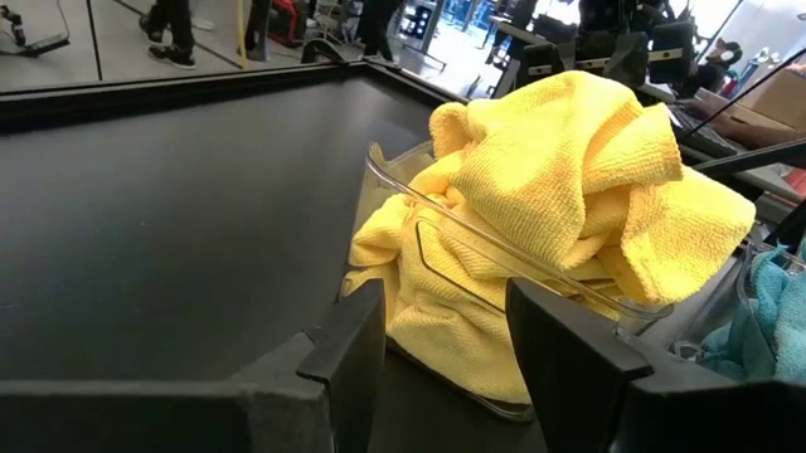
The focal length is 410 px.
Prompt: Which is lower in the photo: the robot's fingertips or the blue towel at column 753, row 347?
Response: the blue towel at column 753, row 347

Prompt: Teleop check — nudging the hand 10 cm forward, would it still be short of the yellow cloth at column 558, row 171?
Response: nope

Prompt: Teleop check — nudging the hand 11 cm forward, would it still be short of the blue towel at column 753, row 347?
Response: nope

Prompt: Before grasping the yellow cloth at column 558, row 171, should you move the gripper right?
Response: yep

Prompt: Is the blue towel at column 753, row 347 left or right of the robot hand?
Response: right

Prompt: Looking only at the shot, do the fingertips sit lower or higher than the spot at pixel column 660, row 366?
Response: higher

